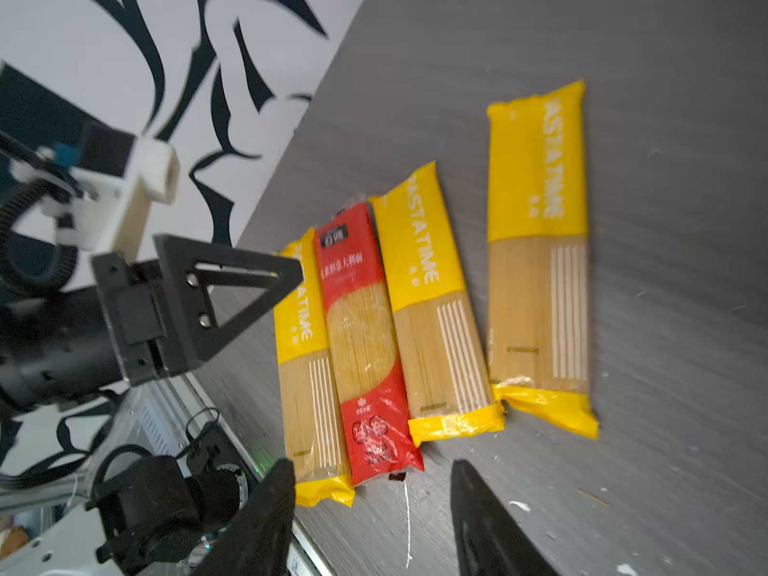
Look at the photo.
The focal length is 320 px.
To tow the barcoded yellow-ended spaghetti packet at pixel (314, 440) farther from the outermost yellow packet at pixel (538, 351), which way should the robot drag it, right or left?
left
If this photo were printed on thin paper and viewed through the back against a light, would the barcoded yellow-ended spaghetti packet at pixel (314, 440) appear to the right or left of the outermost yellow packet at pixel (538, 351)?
right
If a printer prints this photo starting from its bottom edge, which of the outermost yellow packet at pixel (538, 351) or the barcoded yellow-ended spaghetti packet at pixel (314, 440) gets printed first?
the barcoded yellow-ended spaghetti packet
